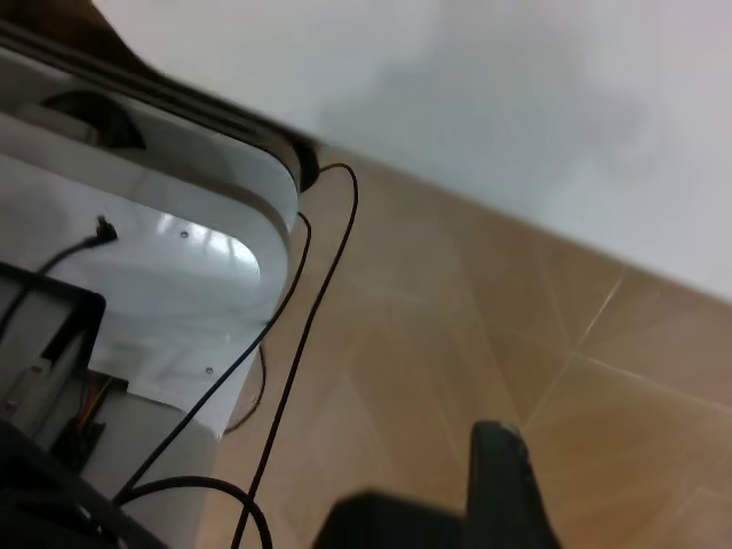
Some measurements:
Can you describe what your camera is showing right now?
I'm looking at a glossy white piece of equipment with rounded corners on the left, with black cables running from it and hanging over a shiny tan floor. A blurry white surface fills the upper right, and dark, out-of-focus shapes sit along the bottom edge.

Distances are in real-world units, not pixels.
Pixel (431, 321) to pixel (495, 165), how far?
roughly 3.2 ft

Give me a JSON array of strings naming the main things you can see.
["white equipment with rounded corners", "black cables", "thin colored wires", "shiny tan floor", "blurry white surface", "dark shapes at the bottom edge"]

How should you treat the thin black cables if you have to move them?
Lift them gently, without yanking.

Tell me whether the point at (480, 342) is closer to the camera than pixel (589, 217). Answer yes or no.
no

